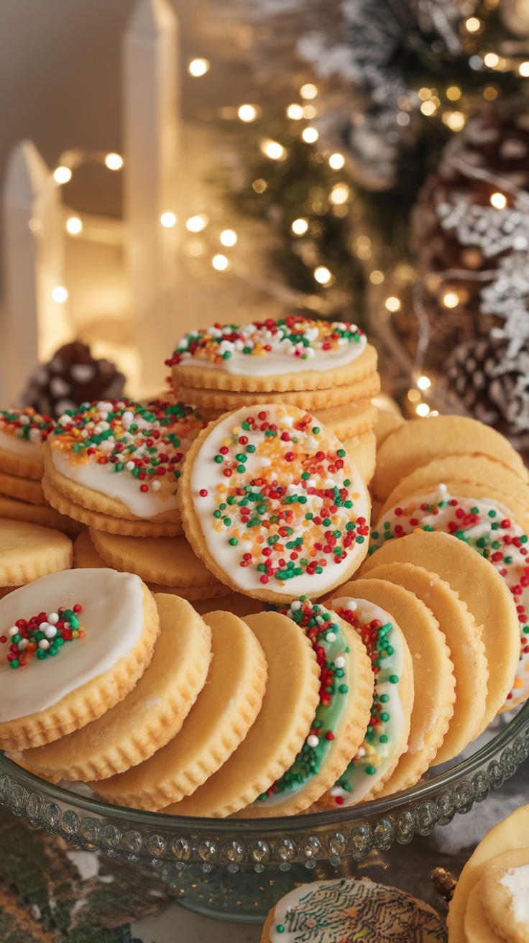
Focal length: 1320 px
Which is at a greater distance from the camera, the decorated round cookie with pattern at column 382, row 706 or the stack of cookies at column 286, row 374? The stack of cookies.
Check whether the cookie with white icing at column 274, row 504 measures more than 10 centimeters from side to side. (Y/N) N.
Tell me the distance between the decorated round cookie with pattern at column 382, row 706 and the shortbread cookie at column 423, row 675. Approx. 1.8 centimeters.
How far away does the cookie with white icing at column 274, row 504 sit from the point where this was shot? Approx. 44.6 centimeters.
